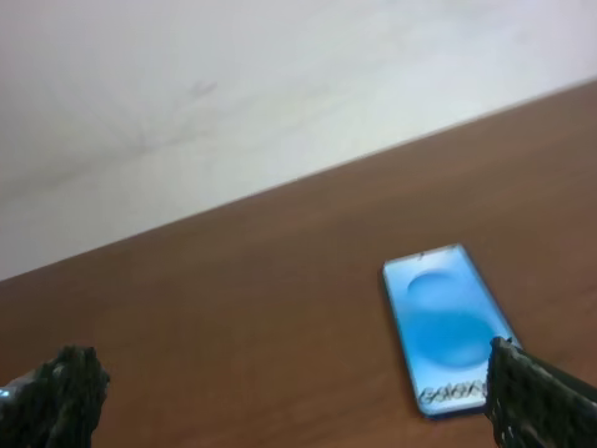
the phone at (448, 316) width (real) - 7.5 centimetres
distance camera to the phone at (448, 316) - 30.8 centimetres
